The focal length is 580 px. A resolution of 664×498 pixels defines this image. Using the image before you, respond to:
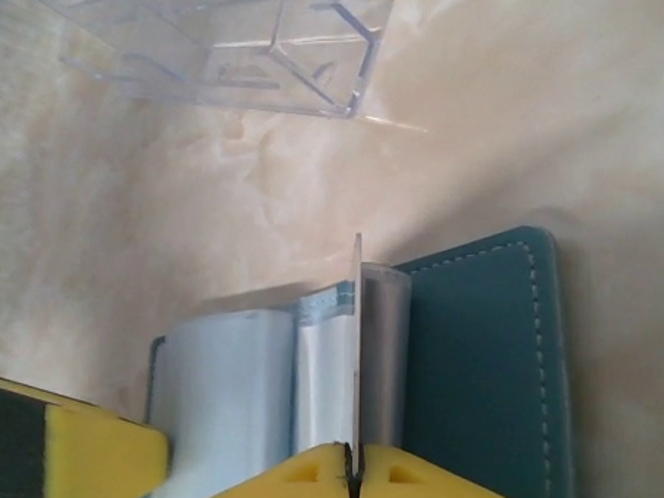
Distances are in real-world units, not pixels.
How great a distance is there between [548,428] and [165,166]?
196mm

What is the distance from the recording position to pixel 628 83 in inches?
4.09

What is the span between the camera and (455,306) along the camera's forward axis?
0.117 metres

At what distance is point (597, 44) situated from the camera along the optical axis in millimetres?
110

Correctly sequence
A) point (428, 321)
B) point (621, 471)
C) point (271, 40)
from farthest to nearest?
point (271, 40) → point (428, 321) → point (621, 471)

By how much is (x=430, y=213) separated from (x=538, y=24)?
0.047 meters

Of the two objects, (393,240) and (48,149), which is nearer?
(393,240)

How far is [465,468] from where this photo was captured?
107 mm

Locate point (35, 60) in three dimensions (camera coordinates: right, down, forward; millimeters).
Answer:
(-239, -152, 472)

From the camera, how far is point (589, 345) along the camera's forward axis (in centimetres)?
10.0

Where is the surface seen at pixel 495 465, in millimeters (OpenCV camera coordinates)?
(30, 40, 103)

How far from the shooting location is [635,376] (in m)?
0.093

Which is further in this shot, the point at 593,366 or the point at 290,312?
the point at 290,312

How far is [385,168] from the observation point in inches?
5.80

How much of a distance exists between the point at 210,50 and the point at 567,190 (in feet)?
0.566

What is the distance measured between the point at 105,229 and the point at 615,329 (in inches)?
9.73

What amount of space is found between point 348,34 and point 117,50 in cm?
20.2

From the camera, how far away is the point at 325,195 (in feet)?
0.534

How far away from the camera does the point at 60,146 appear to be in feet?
1.211

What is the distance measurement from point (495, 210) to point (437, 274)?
1.8cm

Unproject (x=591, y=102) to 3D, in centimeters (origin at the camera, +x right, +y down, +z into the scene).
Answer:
(5.0, -2.8, 10.9)

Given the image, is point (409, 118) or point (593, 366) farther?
point (409, 118)

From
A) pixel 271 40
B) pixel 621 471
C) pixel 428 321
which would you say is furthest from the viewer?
pixel 271 40
